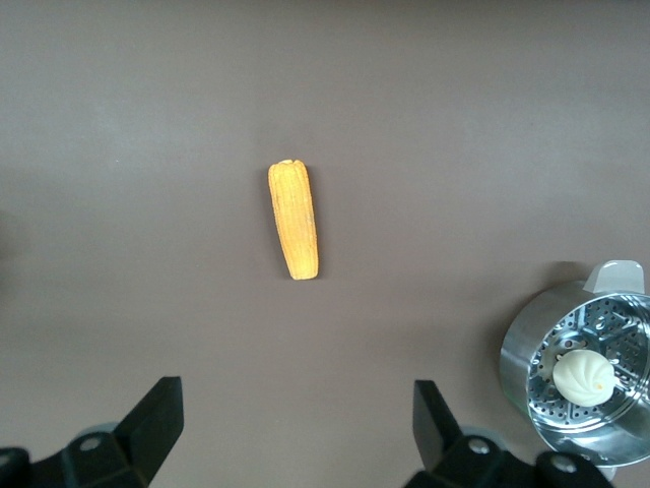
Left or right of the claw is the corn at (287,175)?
Left.
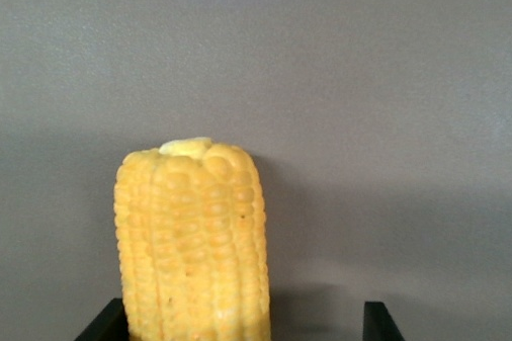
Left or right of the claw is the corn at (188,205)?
Left.
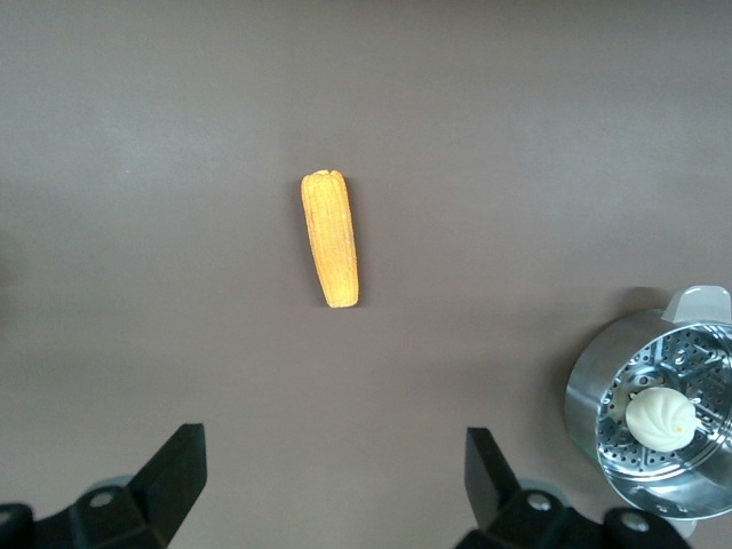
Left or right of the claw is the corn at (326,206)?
Left.
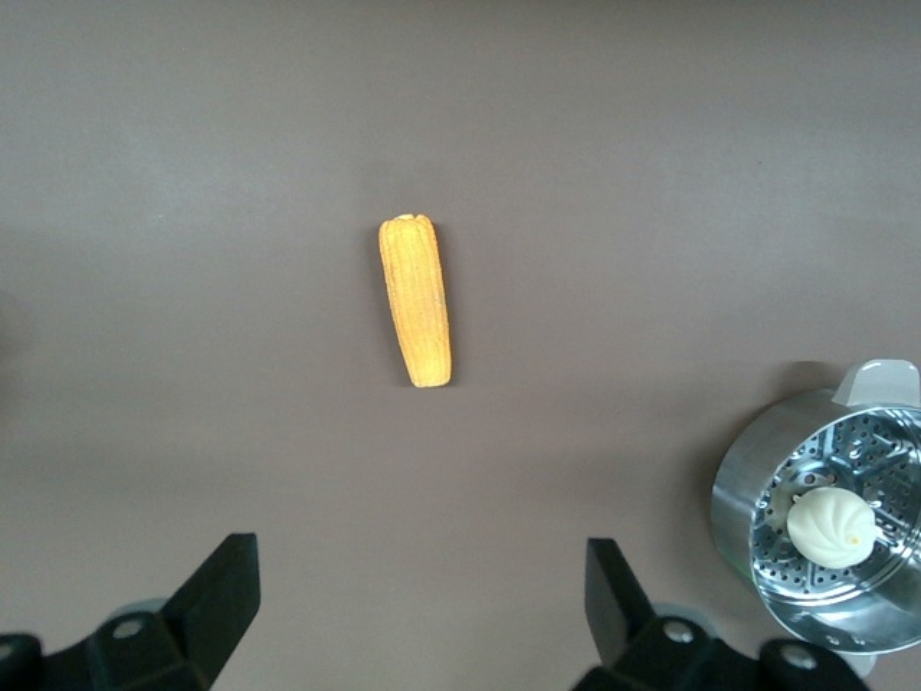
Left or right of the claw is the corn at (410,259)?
Left.
